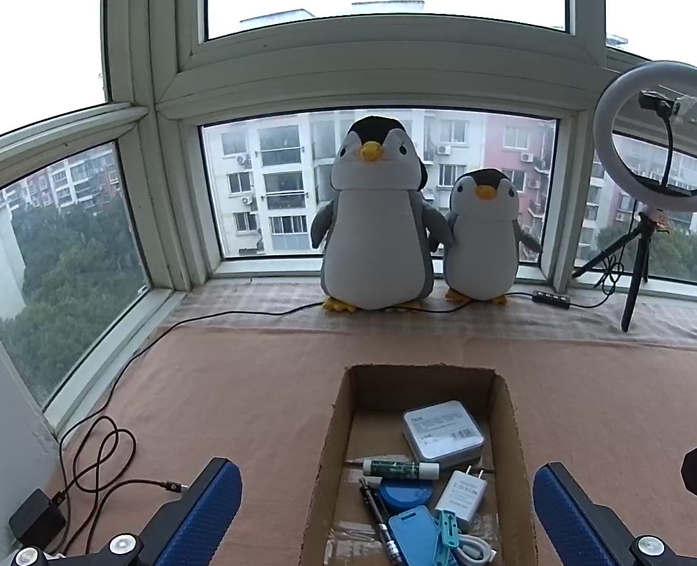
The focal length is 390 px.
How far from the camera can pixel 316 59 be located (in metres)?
0.528

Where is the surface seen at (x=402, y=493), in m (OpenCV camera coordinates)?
(0.046, 0.188, 0.310)

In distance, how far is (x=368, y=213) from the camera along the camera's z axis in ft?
1.830

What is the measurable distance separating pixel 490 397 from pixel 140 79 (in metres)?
0.736

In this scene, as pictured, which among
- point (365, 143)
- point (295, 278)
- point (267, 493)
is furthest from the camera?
point (295, 278)

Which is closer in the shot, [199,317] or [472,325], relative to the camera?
[472,325]

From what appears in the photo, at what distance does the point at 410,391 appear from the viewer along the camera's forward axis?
410 mm

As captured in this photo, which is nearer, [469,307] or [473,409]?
[473,409]

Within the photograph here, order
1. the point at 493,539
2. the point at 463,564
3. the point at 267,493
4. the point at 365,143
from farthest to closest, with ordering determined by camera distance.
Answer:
the point at 365,143
the point at 267,493
the point at 493,539
the point at 463,564

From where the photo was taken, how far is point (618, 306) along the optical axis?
59.5cm

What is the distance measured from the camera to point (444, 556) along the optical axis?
0.242m

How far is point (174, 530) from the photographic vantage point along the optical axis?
0.070m

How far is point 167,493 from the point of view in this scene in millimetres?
340

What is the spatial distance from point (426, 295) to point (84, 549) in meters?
0.600

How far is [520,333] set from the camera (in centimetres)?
54.2

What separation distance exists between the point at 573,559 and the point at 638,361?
0.547 meters

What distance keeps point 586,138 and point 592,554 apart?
2.052 feet

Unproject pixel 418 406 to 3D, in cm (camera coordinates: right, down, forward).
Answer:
(7.7, 13.7, 41.4)

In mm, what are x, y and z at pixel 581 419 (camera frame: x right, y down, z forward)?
(276, 154, 382)

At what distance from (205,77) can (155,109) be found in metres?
0.113

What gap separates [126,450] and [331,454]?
0.898 ft

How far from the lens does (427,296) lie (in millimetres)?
631

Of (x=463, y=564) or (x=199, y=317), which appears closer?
(x=463, y=564)
